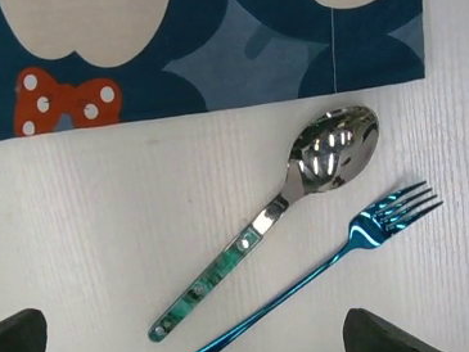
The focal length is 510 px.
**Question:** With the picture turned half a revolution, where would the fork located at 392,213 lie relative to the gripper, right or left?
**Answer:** Left

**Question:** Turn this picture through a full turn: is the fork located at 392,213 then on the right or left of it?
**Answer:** Right

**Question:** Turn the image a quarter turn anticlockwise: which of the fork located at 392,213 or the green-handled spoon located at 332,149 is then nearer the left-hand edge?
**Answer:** The green-handled spoon

